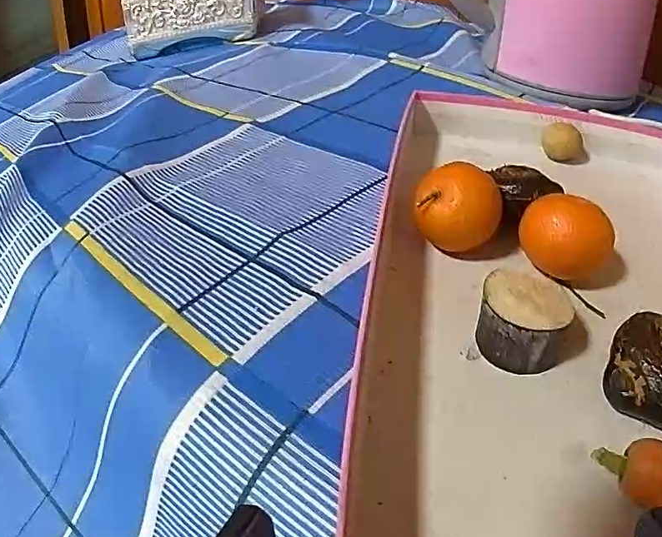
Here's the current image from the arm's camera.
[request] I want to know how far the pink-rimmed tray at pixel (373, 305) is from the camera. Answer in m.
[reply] I'd estimate 0.165 metres.
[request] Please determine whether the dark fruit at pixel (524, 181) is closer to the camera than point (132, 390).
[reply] Nope.
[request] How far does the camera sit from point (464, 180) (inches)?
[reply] Approximately 8.1 inches.
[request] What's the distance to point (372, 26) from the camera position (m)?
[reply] Approximately 0.570 metres.
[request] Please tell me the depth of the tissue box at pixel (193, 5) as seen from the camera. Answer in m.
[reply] It's roughly 0.546 metres from the lens.
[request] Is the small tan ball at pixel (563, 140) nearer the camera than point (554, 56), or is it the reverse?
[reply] The small tan ball at pixel (563, 140), by the look of it.
